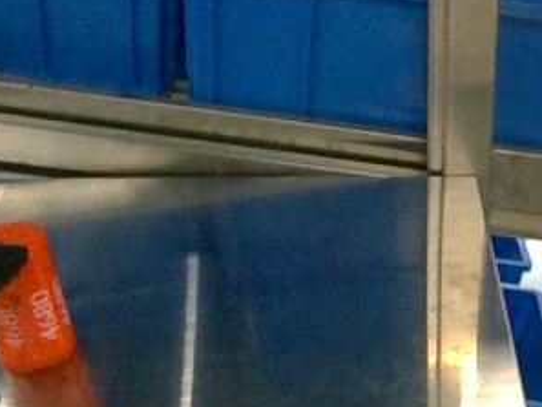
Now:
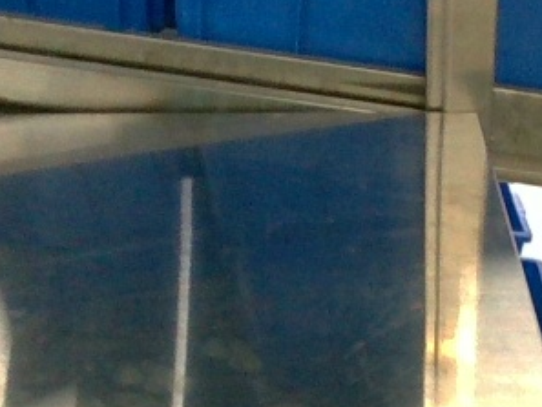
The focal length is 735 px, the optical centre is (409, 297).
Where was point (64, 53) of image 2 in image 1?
[82, 119]
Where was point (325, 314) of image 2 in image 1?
out of view
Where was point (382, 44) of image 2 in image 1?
[385, 107]
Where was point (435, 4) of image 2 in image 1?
[436, 77]
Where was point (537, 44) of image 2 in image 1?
[534, 106]
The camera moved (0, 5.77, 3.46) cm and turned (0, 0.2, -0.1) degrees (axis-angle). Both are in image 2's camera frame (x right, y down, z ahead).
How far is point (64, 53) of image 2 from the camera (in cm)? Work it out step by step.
Same point in image 1: (82, 119)
Lens distortion: small
Without the rotation = (82, 119) rotated by (0, -0.2, 0.1) degrees = (79, 118)
Parallax in y = 118 - 53 = 65 px
Pixels from centre = 118 - 297 = -179 px
Depth = (focal length × move down - pixels from centre × move ahead) / parallax = (735 × 5.77 - (-179) × 3.46) / 65 = (4240.95 - (-619.34)) / 65 = 4860.29 / 65 = 74.8 cm
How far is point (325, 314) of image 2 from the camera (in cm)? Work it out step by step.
Same point in image 1: out of view, so can't triangulate
Depth by eye ≈ 40.3 cm
